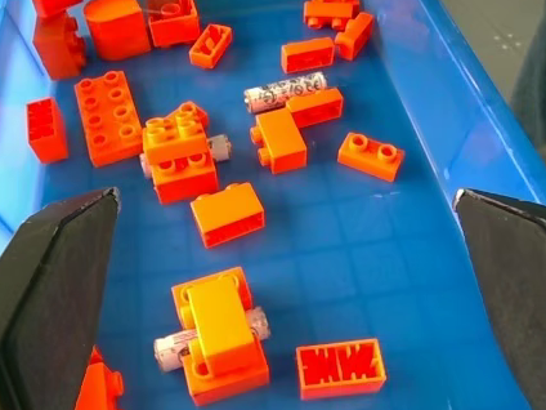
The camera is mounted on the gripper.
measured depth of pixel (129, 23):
29.7 cm
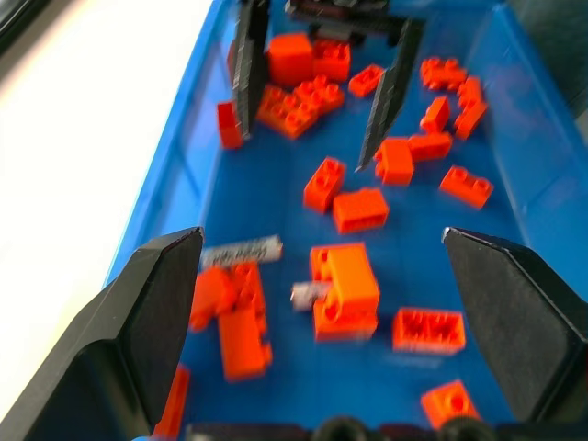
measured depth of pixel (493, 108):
26.9 cm
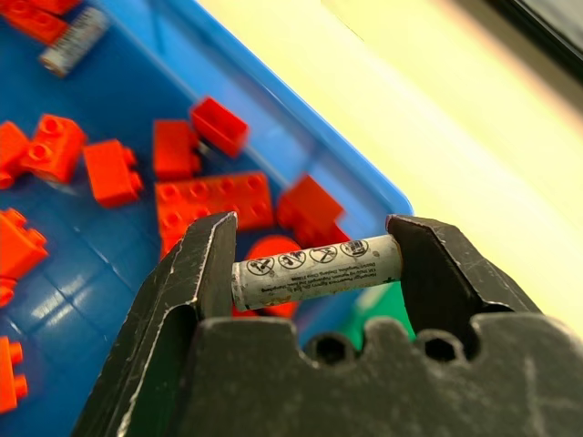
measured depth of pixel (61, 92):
20.9 cm
